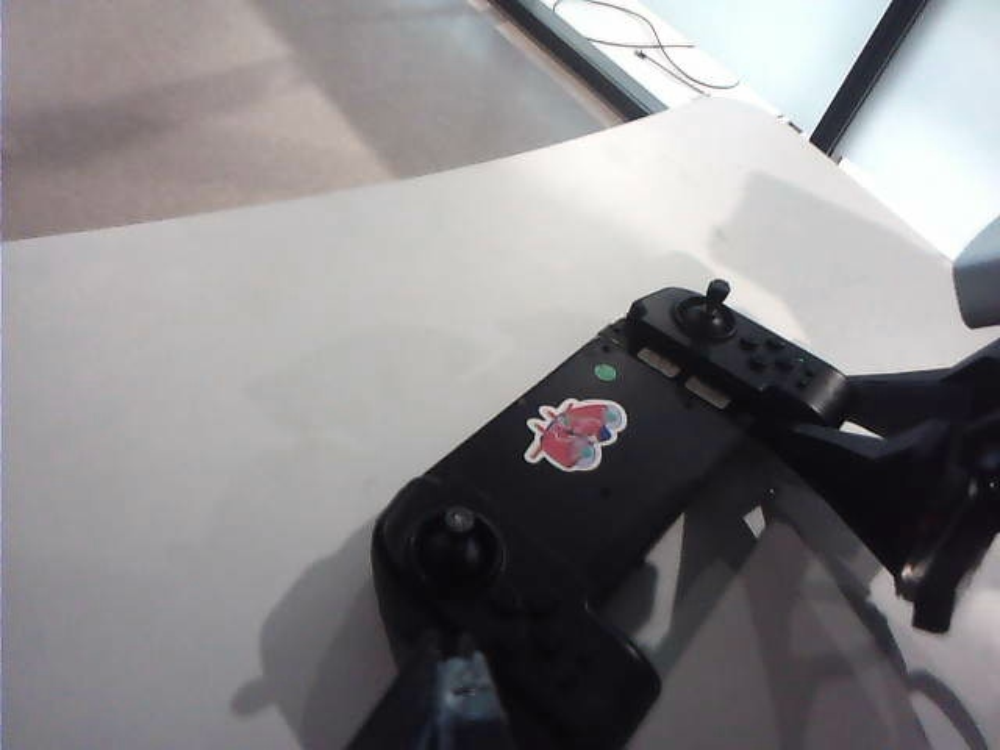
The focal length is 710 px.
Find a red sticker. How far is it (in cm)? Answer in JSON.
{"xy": [574, 430], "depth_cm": 28.8}
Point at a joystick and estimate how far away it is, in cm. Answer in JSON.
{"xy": [703, 316], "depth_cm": 33.4}
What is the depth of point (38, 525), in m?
0.24
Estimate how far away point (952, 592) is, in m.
0.23
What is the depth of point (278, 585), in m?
0.25
